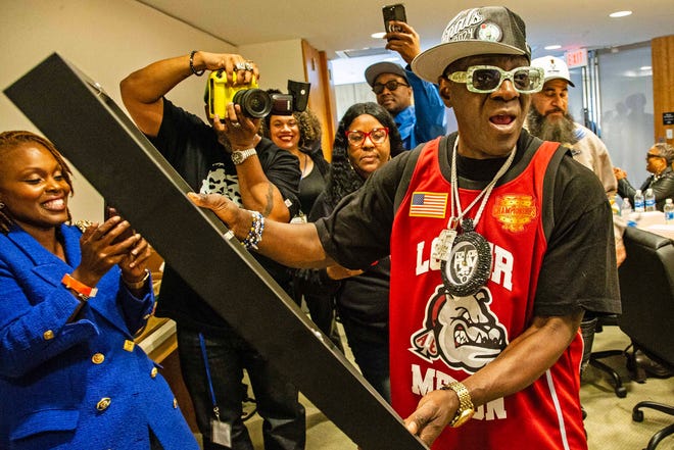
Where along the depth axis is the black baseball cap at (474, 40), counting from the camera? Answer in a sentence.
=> From where the picture was taken, the black baseball cap at (474, 40) is about 117.2 cm away.
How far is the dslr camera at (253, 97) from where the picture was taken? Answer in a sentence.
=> The distance between the lens and the dslr camera at (253, 97) is 155.9 cm.
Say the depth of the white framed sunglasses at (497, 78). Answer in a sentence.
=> From the look of it, the white framed sunglasses at (497, 78) are 119.1 cm from the camera.
